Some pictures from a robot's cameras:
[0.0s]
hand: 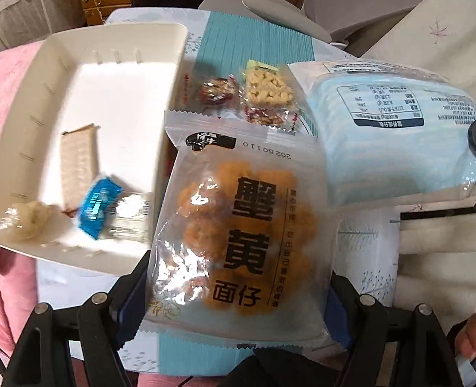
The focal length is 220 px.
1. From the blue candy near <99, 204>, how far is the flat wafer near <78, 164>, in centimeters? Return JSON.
{"value_cm": 8.5}
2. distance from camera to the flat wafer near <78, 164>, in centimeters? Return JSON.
{"value_cm": 25.6}
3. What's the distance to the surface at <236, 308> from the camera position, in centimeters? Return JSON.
{"value_cm": 8.3}
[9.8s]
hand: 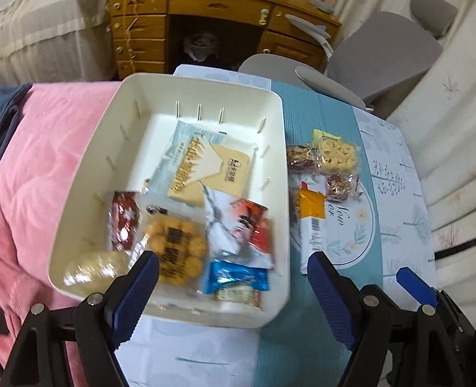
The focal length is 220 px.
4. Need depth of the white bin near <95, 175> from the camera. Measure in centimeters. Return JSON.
{"value_cm": 25.0}
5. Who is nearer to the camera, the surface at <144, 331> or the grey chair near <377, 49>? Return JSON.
{"value": "surface at <144, 331>"}
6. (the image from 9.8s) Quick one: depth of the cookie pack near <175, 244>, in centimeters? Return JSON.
{"value_cm": 22.4}
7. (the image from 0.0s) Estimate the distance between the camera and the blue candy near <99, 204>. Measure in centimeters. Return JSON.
{"value_cm": 22.9}
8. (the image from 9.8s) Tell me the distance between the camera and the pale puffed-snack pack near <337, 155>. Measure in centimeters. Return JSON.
{"value_cm": 36.8}
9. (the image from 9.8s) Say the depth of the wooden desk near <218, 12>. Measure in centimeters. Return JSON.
{"value_cm": 80.5}
